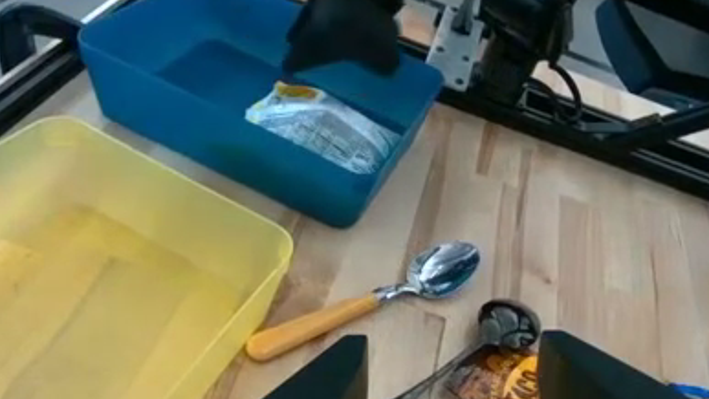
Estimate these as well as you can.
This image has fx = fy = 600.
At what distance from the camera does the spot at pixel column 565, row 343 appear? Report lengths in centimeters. about 9.5 cm
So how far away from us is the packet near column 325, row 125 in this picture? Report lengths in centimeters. about 47.8 cm
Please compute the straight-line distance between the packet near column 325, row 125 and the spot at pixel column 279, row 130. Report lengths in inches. about 1.4 in
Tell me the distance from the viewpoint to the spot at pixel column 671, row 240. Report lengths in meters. about 0.560 m
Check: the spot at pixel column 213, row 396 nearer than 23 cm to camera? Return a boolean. false
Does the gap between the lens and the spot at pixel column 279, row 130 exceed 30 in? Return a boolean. false
